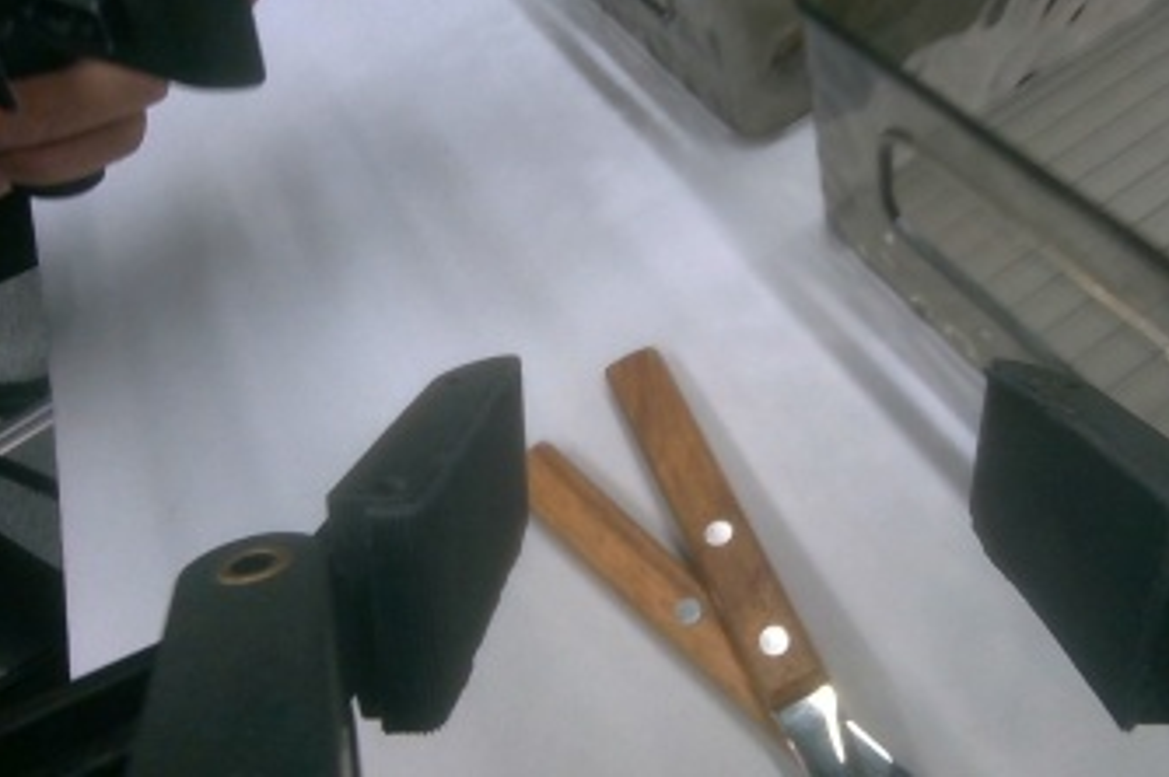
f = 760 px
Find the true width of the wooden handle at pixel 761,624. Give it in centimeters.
1.3

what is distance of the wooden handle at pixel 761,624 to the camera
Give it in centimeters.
15.3

